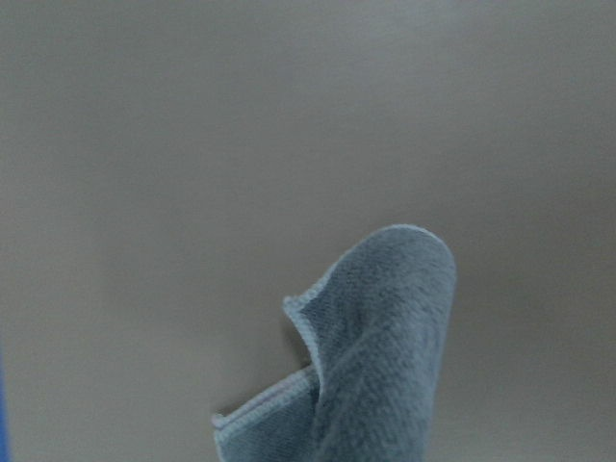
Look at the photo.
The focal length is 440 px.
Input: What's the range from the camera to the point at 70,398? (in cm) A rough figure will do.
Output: 22 cm
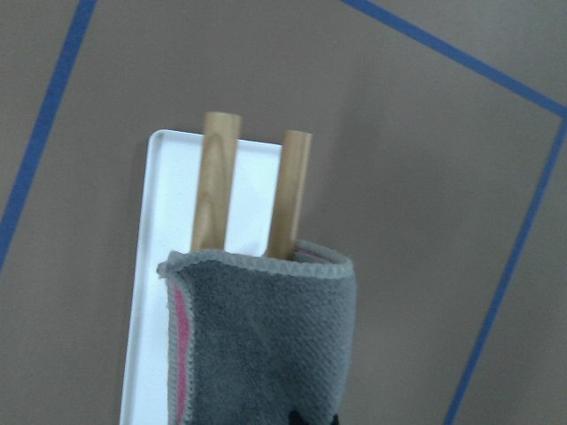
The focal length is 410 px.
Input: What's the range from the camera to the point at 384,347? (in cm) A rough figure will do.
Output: 33 cm
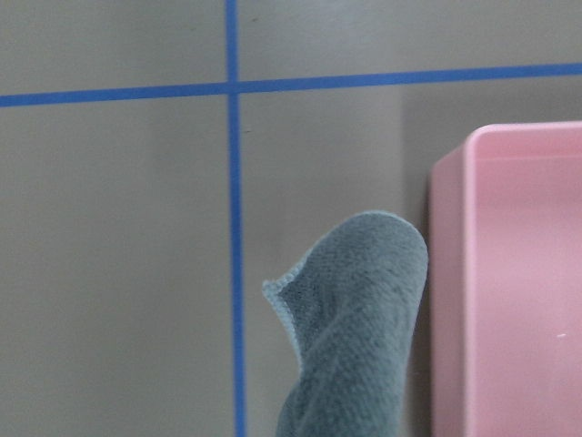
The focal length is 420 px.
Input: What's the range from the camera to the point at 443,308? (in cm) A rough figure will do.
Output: 34 cm
